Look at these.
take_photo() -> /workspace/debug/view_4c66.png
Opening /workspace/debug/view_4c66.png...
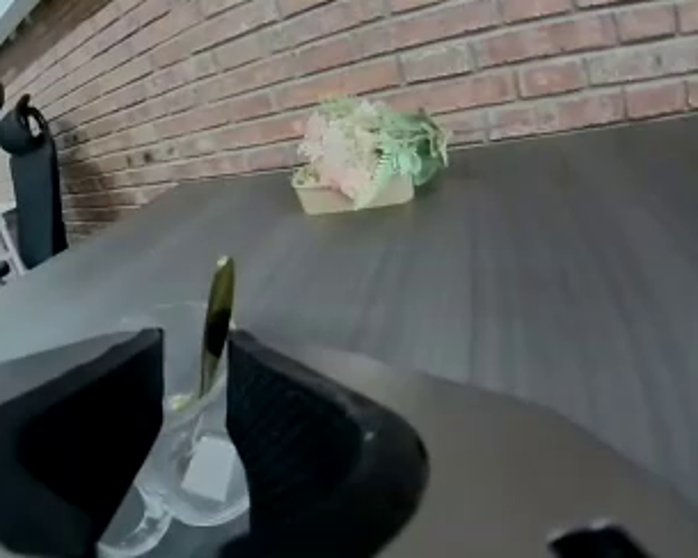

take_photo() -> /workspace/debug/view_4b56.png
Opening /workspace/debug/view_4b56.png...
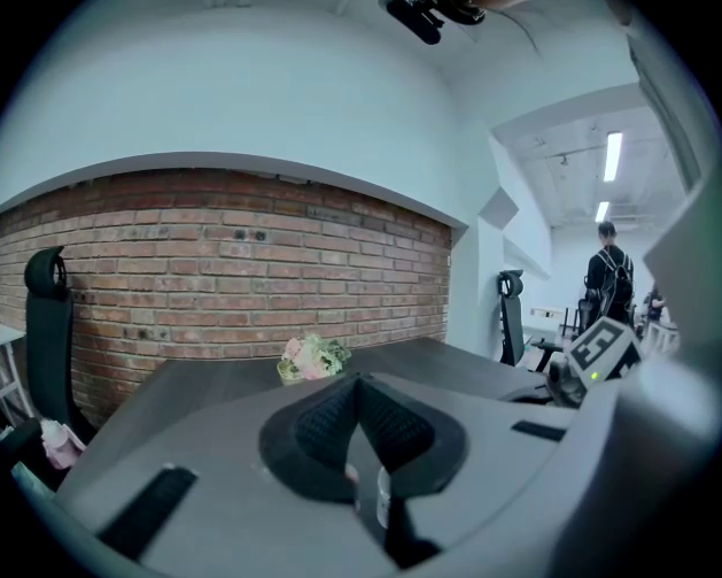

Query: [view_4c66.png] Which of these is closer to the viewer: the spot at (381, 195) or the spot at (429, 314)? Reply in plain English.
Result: I'd say the spot at (429, 314).
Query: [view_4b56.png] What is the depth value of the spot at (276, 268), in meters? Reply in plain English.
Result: Somewhere near 0.578 m.
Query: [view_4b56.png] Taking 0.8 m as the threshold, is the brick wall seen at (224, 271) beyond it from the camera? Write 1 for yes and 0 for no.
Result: 0
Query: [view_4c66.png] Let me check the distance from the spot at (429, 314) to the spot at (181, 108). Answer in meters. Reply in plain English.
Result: The distance is about 0.706 m.
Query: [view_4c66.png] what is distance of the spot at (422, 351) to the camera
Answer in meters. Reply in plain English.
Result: Estimated at 0.267 m.
